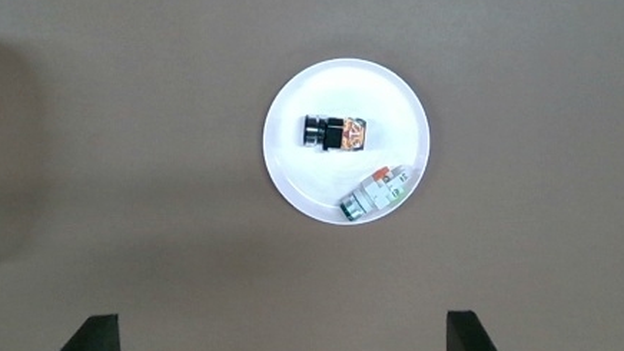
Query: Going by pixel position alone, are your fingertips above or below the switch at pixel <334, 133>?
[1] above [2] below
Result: [2]
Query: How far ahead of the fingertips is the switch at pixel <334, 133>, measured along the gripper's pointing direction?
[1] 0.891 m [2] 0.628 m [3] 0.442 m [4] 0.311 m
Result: [3]
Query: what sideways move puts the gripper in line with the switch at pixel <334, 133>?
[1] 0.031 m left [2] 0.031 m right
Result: [2]
